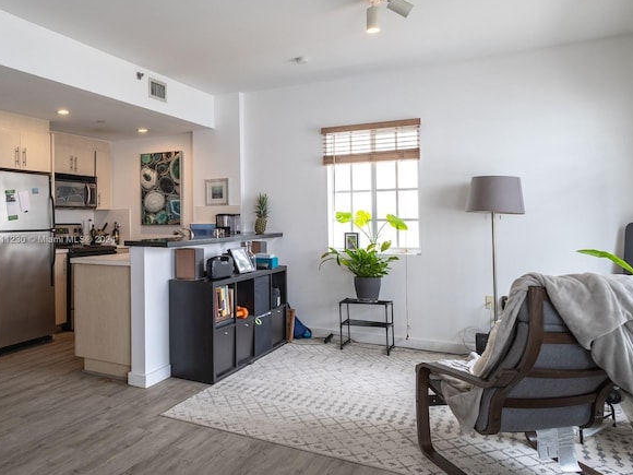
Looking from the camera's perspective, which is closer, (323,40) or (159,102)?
(323,40)

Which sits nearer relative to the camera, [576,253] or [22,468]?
[22,468]

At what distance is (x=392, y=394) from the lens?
9.94 ft

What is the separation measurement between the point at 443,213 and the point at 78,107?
3.62m

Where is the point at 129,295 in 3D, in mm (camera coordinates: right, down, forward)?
(-1451, 449, 3319)

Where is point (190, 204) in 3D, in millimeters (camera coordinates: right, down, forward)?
(-1559, -405, 5286)

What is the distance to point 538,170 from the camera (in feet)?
12.2

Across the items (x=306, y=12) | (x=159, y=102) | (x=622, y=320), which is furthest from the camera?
(x=159, y=102)

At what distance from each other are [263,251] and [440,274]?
186cm

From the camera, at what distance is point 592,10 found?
302cm

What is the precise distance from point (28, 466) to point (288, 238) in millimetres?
3043

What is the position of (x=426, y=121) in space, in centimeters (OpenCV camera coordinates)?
(107, -113, 411)

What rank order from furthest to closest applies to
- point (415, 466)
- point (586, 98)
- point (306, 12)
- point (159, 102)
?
point (159, 102) → point (586, 98) → point (306, 12) → point (415, 466)

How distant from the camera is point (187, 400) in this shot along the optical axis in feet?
9.74

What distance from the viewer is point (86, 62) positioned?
3.52 metres

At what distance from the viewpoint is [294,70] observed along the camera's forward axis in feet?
13.8

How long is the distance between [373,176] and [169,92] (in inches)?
89.1

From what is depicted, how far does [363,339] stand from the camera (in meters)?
4.40

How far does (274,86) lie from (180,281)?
2.50m

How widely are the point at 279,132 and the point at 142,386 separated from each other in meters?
2.92

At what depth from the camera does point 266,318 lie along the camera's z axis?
404 centimetres

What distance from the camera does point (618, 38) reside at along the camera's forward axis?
3456mm
